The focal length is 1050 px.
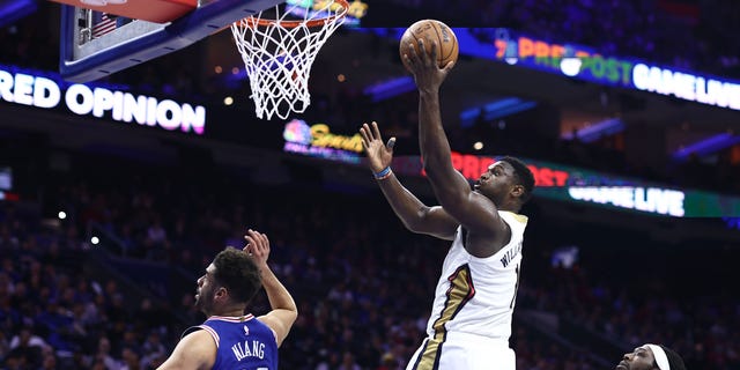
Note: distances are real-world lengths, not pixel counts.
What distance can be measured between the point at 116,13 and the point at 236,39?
1057mm

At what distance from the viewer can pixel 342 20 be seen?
266 inches

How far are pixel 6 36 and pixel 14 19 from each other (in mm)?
2369

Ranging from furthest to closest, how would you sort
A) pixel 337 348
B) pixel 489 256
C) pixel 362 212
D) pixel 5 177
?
1. pixel 362 212
2. pixel 5 177
3. pixel 337 348
4. pixel 489 256

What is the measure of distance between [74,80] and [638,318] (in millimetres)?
17990

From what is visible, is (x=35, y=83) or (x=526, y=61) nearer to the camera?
(x=35, y=83)

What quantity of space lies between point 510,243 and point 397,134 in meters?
15.8

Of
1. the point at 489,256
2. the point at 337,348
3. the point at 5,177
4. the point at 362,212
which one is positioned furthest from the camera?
the point at 362,212

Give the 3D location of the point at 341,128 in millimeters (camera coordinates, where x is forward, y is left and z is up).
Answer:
(18516, 498, 985)

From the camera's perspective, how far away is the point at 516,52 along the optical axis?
67.2ft

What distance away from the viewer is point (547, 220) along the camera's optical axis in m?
24.9

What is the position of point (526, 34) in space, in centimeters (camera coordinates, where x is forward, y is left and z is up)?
(2025, -301, 290)

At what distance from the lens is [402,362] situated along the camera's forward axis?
574 inches

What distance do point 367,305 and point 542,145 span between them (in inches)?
271

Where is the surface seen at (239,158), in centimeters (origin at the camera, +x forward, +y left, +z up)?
(2017, 249, 50)

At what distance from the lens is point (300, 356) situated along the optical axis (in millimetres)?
13656

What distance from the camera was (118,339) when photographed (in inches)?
490

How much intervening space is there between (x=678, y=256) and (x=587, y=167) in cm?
604

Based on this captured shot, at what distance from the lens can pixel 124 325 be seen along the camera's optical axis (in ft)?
41.8

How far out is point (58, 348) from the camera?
38.9ft

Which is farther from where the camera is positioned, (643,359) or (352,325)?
(352,325)

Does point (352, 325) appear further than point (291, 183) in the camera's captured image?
No

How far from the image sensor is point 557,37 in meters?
20.7
